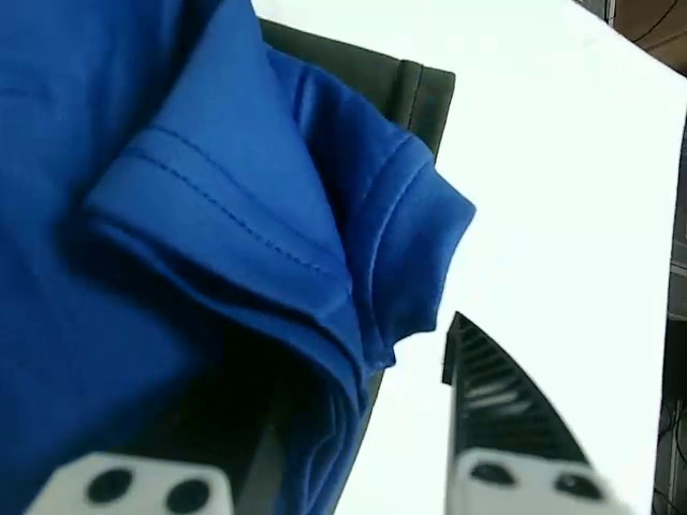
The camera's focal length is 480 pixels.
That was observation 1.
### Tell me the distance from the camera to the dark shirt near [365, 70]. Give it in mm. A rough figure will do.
156

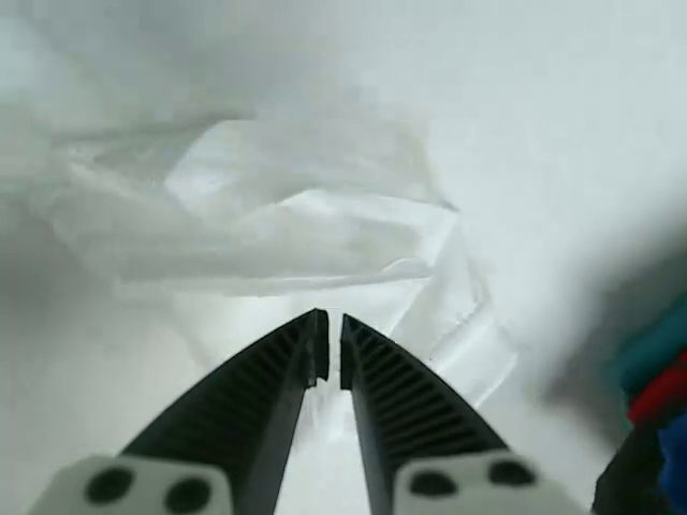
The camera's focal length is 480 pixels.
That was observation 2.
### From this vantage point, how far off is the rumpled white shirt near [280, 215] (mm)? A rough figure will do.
186

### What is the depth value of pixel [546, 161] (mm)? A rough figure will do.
184

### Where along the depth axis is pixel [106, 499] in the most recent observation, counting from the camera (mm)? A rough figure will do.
70

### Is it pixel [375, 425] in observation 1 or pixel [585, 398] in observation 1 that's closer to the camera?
pixel [375, 425] in observation 1

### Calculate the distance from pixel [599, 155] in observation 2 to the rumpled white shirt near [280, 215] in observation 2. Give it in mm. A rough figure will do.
123

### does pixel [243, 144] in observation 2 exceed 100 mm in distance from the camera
yes

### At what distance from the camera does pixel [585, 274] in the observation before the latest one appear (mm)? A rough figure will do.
297

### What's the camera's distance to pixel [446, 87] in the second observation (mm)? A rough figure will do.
176

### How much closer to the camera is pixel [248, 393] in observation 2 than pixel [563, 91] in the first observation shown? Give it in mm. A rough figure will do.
196

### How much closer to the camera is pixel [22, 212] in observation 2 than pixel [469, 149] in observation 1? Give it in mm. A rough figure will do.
79

